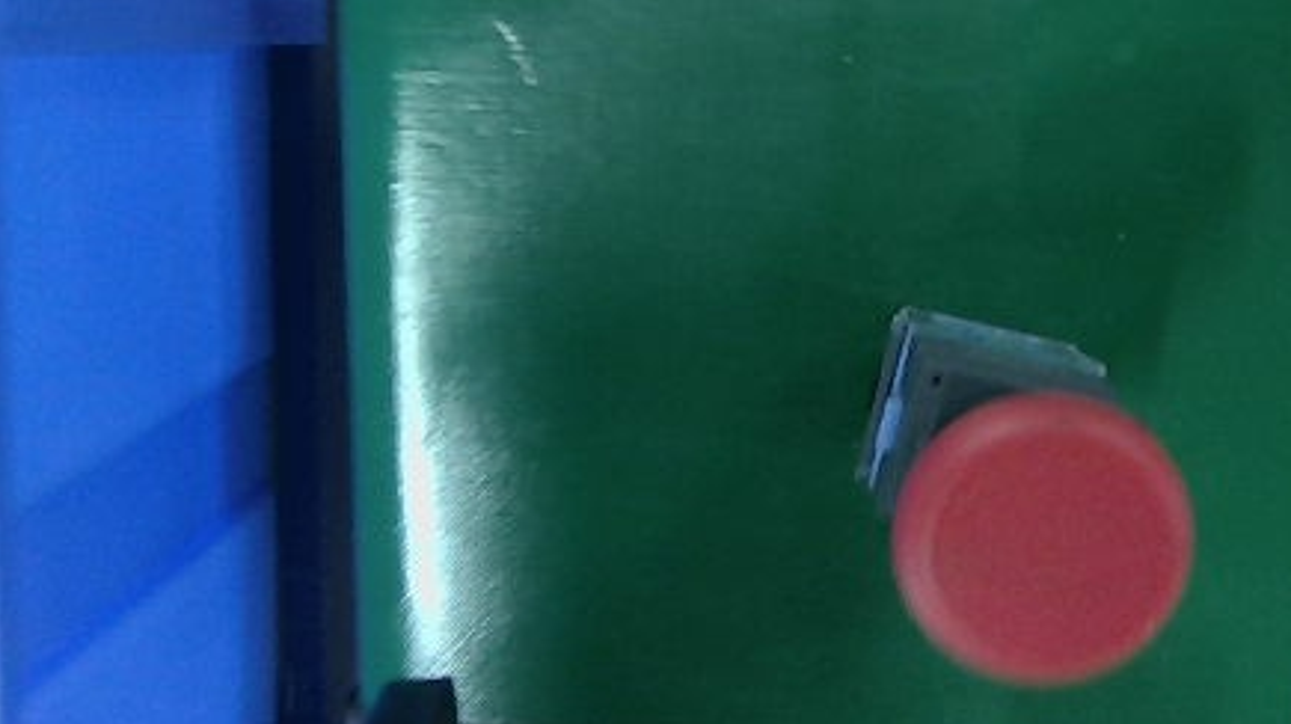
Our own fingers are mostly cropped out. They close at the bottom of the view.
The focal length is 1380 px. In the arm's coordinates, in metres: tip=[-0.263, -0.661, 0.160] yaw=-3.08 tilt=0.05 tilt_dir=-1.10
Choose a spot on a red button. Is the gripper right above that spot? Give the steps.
Red button: at (1040, 520)
Going straight down, the gripper lands at: (844, 503)
Error right in the image ≈ 0.026 m
Error up in the image ≈ 0.013 m
Image right, in the arm's axes = (cos(yaw), sin(yaw)) = (cos(-3.08), sin(-3.08)) = (-0.998, -0.062)
Image up, in the arm's axes = (-sin(yaw), cos(yaw)) = (0.062, -0.998)
Move = error right · image right + error up · image up = 0.026 · (-0.998, -0.062) + 0.013 · (0.062, -0.998) = (-0.025, -0.015) m
New position = tip + move = (-0.263, -0.661) + (-0.025, -0.015) = (-0.288, -0.676) m
Distance to move = √((-0.025)² + (-0.015)²) = 0.029 m
Lined up (within 0.02 m)? 0.029 ≥ 0.02, so no
